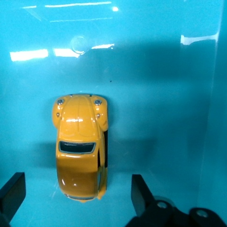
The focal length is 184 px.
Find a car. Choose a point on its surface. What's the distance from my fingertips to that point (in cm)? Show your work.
Where the fingertips would meet: at (78, 184), depth ≈ 16.4 cm
Car: at (80, 151), depth ≈ 14.6 cm
Ahead = object depth - fingertip depth = 14.6 - 16.4 = -1.8 cm
Right of the fingertips ≈ 0.2 cm
Down from the fingertips ≈ -3.4 cm
Distance = √(ahead² + right² + down²) = √((-1.8)² + 0.2² + (-3.4)²) = 3.9 cm
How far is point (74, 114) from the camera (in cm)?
15.0
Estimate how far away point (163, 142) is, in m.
0.172
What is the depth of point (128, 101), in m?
0.166
